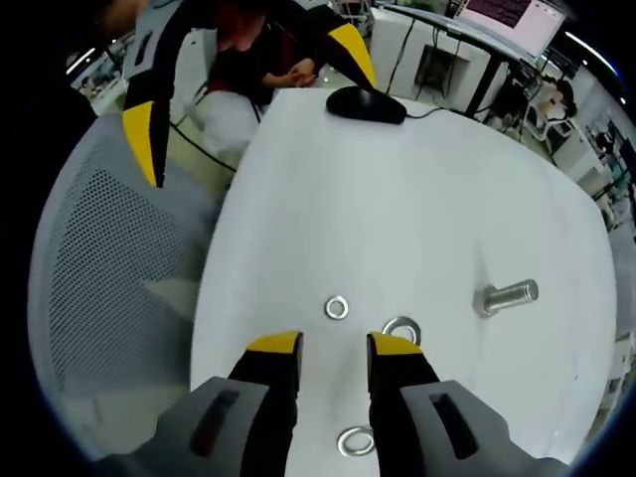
3D distance between the surface at 330,373 and the surface at 232,224 = 15.8 centimetres
the large washer seen at 402,329 camera range = 15.2 centimetres
measured depth of the surface at 305,122 = 24.0 centimetres
